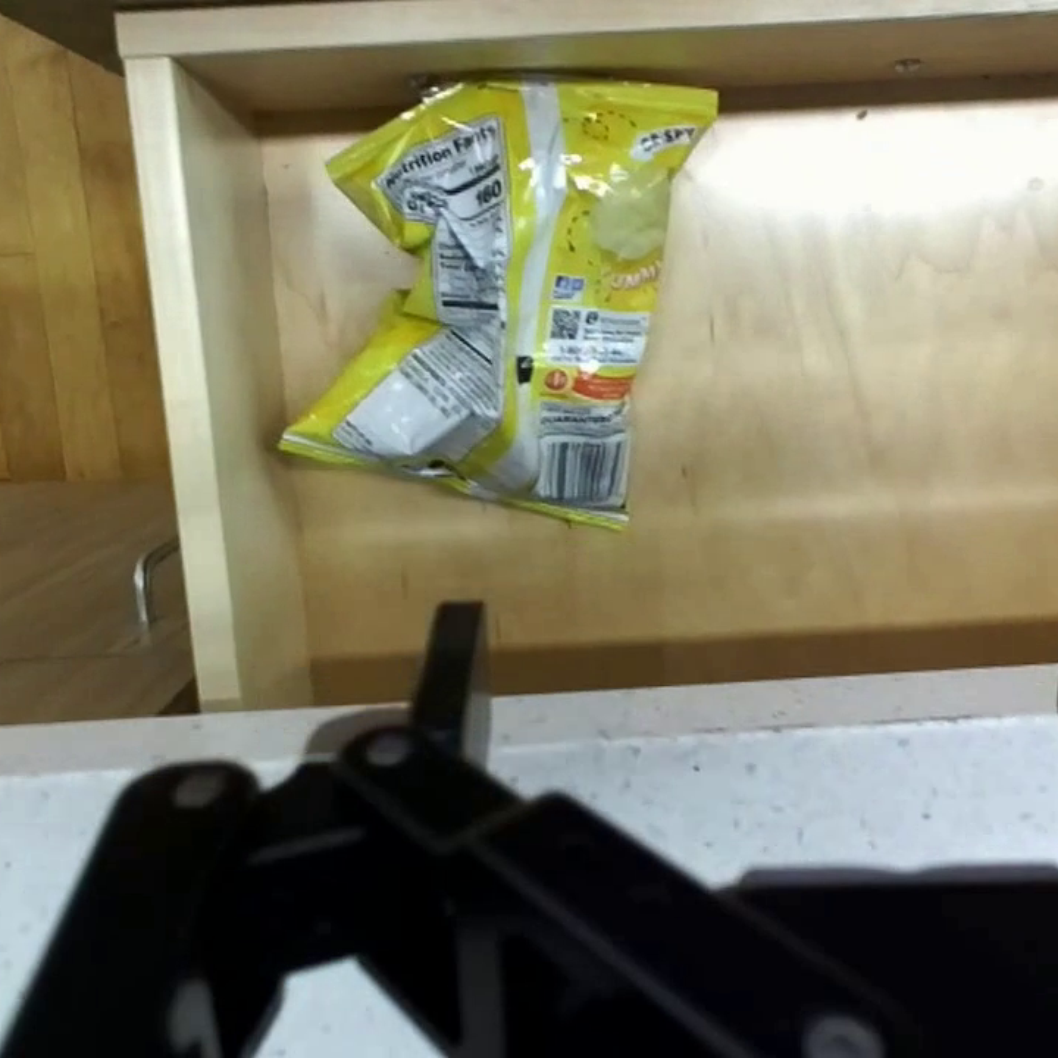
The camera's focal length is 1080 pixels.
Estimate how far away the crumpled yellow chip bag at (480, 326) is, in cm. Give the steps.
True span ≈ 13.8 cm
Opposite edges: (445, 489), (535, 80)
Span in the image = √((535 − 445)² + (489 − 80)²) = 419 px
Distance from the camera = focal length × true span ÷ span in the image = 1080 × 13.8 ÷ 419 = 35.6 cm
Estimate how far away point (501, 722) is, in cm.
28.1
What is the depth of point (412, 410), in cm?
35.5
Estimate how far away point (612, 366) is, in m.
0.36
